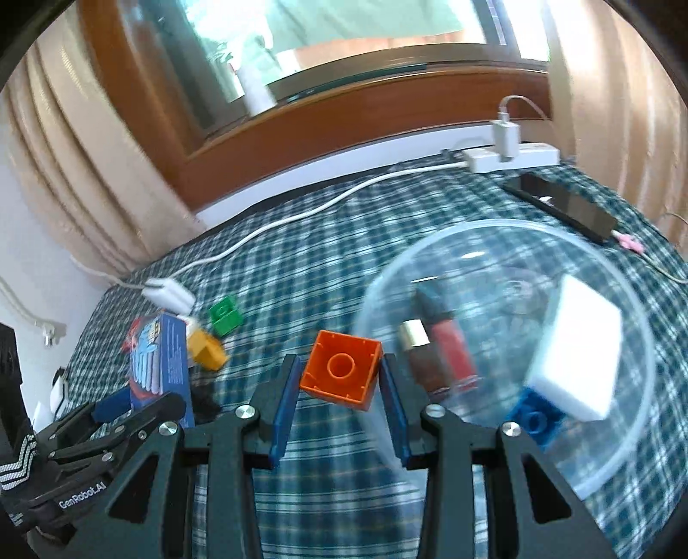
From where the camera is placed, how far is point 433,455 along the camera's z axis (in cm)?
6.3

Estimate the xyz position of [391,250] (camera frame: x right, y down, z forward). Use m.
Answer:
(0.054, -0.044, 0.268)

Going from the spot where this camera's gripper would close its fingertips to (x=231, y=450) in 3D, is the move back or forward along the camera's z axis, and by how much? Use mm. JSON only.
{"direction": "back", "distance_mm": 71}

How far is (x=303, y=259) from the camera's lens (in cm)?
30.9

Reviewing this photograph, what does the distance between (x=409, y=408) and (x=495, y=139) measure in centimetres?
41.4

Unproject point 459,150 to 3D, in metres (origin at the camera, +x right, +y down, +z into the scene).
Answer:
(0.224, -0.269, 0.407)

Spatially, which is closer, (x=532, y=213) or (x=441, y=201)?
(x=532, y=213)

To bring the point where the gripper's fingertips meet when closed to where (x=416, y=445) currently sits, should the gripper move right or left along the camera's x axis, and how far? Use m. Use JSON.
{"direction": "right", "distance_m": 0.021}

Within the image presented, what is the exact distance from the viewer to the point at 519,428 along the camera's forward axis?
0.204ft

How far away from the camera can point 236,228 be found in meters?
0.45

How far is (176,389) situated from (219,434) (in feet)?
0.35

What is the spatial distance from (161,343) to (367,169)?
44.0 centimetres

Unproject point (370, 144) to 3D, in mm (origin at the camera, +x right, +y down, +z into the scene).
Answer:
(55, -270, 422)

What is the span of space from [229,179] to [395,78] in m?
0.36

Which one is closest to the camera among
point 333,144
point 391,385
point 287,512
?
point 391,385

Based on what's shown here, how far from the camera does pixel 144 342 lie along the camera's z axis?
15.5 cm

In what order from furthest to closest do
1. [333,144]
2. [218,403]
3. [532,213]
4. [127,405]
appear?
1. [333,144]
2. [532,213]
3. [218,403]
4. [127,405]

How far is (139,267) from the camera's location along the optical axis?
20.29 inches

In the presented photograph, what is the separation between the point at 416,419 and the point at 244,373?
182 millimetres

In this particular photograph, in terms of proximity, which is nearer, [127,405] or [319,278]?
[127,405]

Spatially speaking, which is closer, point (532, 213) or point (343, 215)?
point (532, 213)

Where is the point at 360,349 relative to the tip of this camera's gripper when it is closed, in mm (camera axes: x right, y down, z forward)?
(9, -10, -8)

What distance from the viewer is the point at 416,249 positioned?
0.21 metres

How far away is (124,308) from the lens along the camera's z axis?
1.400ft

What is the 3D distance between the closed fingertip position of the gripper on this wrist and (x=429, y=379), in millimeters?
57

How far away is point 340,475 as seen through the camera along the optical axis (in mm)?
137

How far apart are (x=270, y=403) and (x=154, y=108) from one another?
54.9cm
